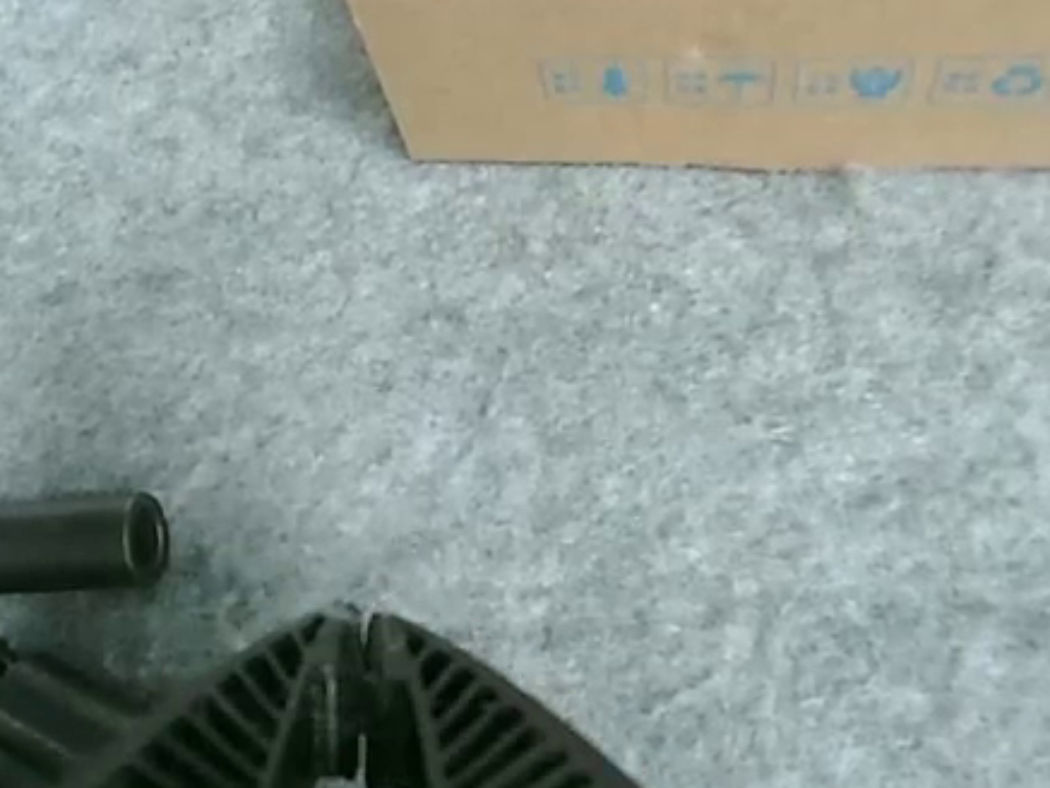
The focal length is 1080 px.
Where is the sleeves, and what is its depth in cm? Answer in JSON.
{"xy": [68, 541], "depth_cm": 19.6}
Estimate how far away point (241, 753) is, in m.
0.104
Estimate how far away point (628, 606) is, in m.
0.185
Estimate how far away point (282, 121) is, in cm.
24.5
